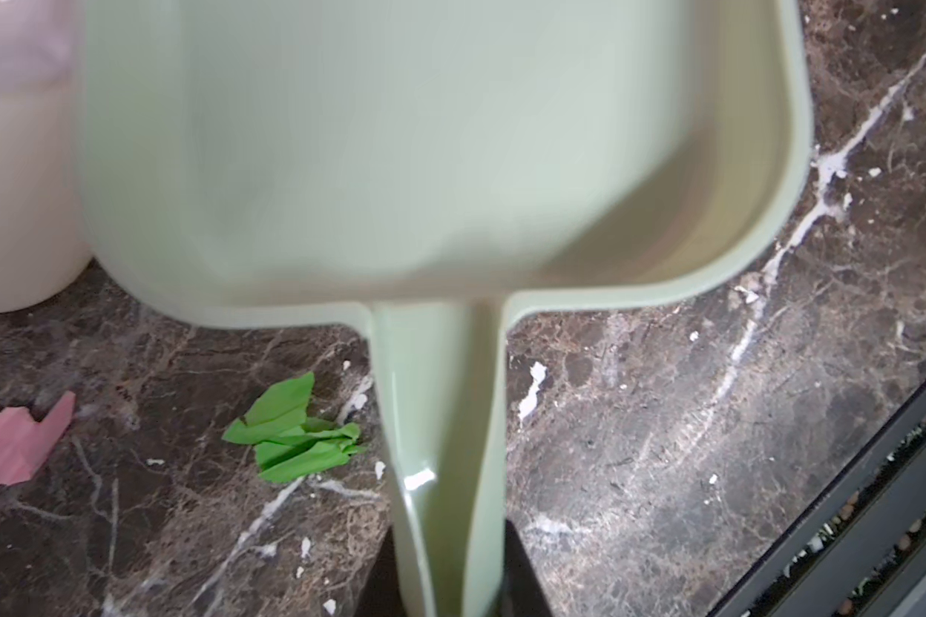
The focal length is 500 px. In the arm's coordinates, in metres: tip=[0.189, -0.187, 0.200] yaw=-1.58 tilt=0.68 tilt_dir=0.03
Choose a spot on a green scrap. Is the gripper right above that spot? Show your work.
Green scrap: pixel (299, 445)
Spot straight below the gripper: (447, 550)
Offset right in the picture ≈ -0.082 m
Offset up in the picture ≈ -0.002 m
Picture right, in the arm's axes = (cos(yaw), sin(yaw)) = (cos(-1.58), sin(-1.58)) = (-0.009, -1.000)
Picture up, in the arm's axes = (-sin(yaw), cos(yaw)) = (1.000, -0.009)
Move = offset right · picture right + offset up · picture up = -0.082 · (-0.009, -1.000) + (-0.002) · (1.000, -0.009) = (-0.001, 0.082) m
Target = tip + move = (0.189, -0.187) + (-0.001, 0.082) = (0.188, -0.105) m
Distance to move = √((-0.001)² + 0.082²) = 0.082 m
Lined up (within 0.02 m)? 0.082 ≥ 0.02, so no
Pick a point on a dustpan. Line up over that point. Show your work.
Dustpan: pixel (447, 104)
Spot straight below the gripper: (447, 550)
Offset right in the picture ≈ 0.001 m
Offset up in the picture ≈ 0.083 m
Picture right, in the arm's axes = (cos(yaw), sin(yaw)) = (cos(-1.58), sin(-1.58)) = (-0.009, -1.000)
Picture up, in the arm's axes = (-sin(yaw), cos(yaw)) = (1.000, -0.009)
Move = offset right · picture right + offset up · picture up = 0.001 · (-0.009, -1.000) + 0.083 · (1.000, -0.009) = (0.083, -0.002) m
Target = tip + move = (0.189, -0.187) + (0.083, -0.002) = (0.272, -0.189) m
Distance to move = √(0.083² + (-0.002)²) = 0.083 m
Already lined up (within 0.02 m)? 0.083 ≥ 0.02, so no
